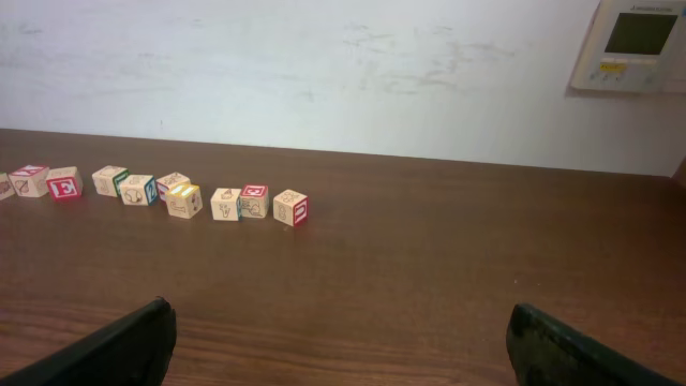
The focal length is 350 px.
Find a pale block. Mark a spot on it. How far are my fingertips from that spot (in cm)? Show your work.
Where the fingertips would meet: at (339, 319), depth ≈ 9.5 cm
Pale block: at (27, 178), depth ≈ 43.6 cm
Forward = object depth - fingertip depth = 43.6 - 9.5 = 34.1 cm
Right of the fingertips ≈ -39.6 cm
Down from the fingertips ≈ -5.2 cm
Straight-line distance = sqrt(forward^2 + right^2 + down^2) = sqrt(34.1^2 + (-39.6)^2 + (-5.2)^2) = 52.5 cm
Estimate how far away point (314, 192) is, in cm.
50.1
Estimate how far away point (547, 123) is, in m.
0.579
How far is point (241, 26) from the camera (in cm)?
53.6
